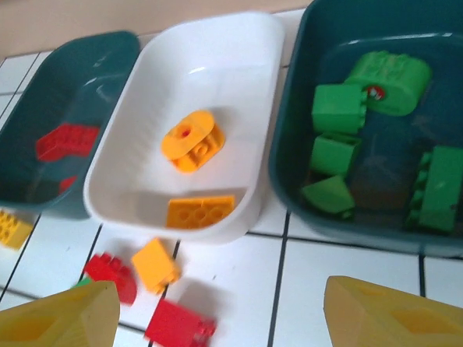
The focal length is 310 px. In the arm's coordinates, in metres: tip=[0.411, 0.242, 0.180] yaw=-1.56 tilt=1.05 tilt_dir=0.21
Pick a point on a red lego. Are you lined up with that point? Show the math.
Red lego: at (176, 327)
Where the gripper would land, going straight down: (293, 339)
Error right in the image ≈ -0.082 m
Error up in the image ≈ 0.010 m
Image right, in the arm's axes = (cos(yaw), sin(yaw)) = (cos(-1.56), sin(-1.56)) = (0.011, -1.000)
Image up, in the arm's axes = (-sin(yaw), cos(yaw)) = (1.000, 0.011)
Move = error right × image right + error up × image up = -0.082 × (0.011, -1.000) + 0.010 × (1.000, 0.011) = (0.009, 0.082) m
Target = tip + move = (0.411, 0.242) + (0.009, 0.082) = (0.420, 0.324) m
Length of the move = √(0.009² + 0.082²) = 0.082 m
Lined up (within 0.02 m)? 0.082 ≥ 0.02, so no
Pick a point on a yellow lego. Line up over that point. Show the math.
Yellow lego: at (192, 143)
Where the gripper would land, going straight down: (293, 339)
Error right in the image ≈ -0.068 m
Error up in the image ≈ 0.172 m
Image right, in the arm's axes = (cos(yaw), sin(yaw)) = (cos(-1.56), sin(-1.56)) = (0.011, -1.000)
Image up, in the arm's axes = (-sin(yaw), cos(yaw)) = (1.000, 0.011)
Move = error right × image right + error up × image up = -0.068 × (0.011, -1.000) + 0.172 × (1.000, 0.011) = (0.171, 0.070) m
Target = tip + move = (0.411, 0.242) + (0.171, 0.070) = (0.582, 0.312) m
Length of the move = √(0.171² + 0.070²) = 0.185 m
Lined up before moving (within 0.02 m)? 0.185 ≥ 0.02, so no
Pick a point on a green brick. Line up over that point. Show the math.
Green brick: at (335, 151)
Where the gripper would land, going straight down: (293, 339)
Error right in the image ≈ 0.057 m
Error up in the image ≈ 0.133 m
Image right, in the arm's axes = (cos(yaw), sin(yaw)) = (cos(-1.56), sin(-1.56)) = (0.011, -1.000)
Image up, in the arm's axes = (-sin(yaw), cos(yaw)) = (1.000, 0.011)
Move = error right × image right + error up × image up = 0.057 × (0.011, -1.000) + 0.133 × (1.000, 0.011) = (0.134, -0.056) m
Target = tip + move = (0.411, 0.242) + (0.134, -0.056) = (0.545, 0.186) m
Length of the move = √(0.134² + (-0.056)²) = 0.145 m
Lined up before moving (within 0.02 m)? 0.145 ≥ 0.02, so no
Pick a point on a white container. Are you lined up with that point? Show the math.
White container: at (216, 64)
Where the gripper would land, going straight down: (293, 339)
Error right in the image ≈ -0.047 m
Error up in the image ≈ 0.302 m
Image right, in the arm's axes = (cos(yaw), sin(yaw)) = (cos(-1.56), sin(-1.56)) = (0.011, -1.000)
Image up, in the arm's axes = (-sin(yaw), cos(yaw)) = (1.000, 0.011)
Move = error right × image right + error up × image up = -0.047 × (0.011, -1.000) + 0.302 × (1.000, 0.011) = (0.301, 0.050) m
Target = tip + move = (0.411, 0.242) + (0.301, 0.050) = (0.712, 0.292) m
Length of the move = √(0.301² + 0.050²) = 0.305 m
Lined up (within 0.02 m)? 0.305 ≥ 0.02, so no
